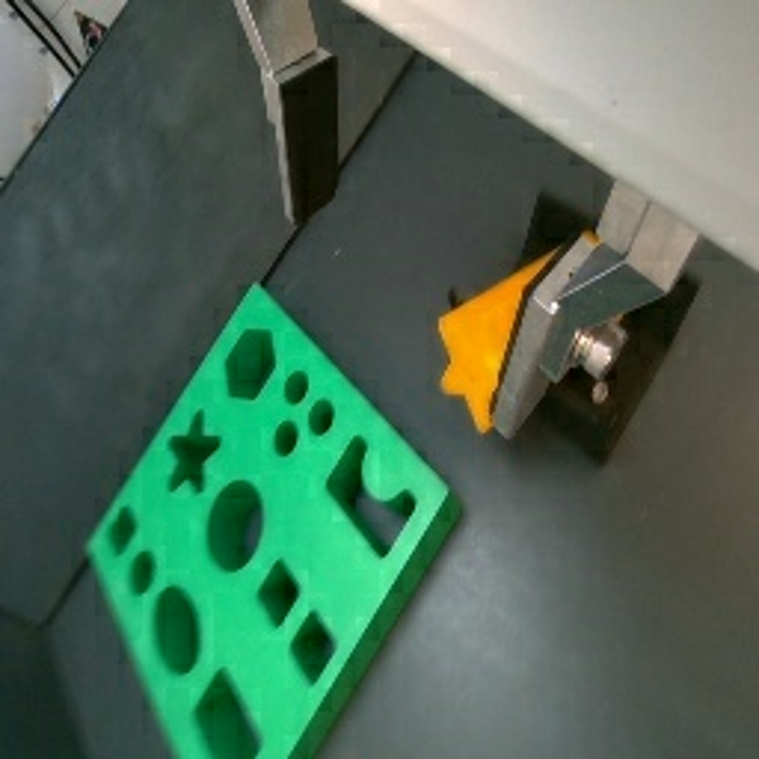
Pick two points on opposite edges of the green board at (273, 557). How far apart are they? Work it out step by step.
Physical span ≈ 24.5 cm
Edge pixels: (135, 468), (387, 630)
Apparent span = sqrt((387 - 135)^2 + (630 - 468)^2) = 300 px
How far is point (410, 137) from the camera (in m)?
0.465
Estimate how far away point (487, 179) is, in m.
0.419
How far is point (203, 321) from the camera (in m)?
0.464
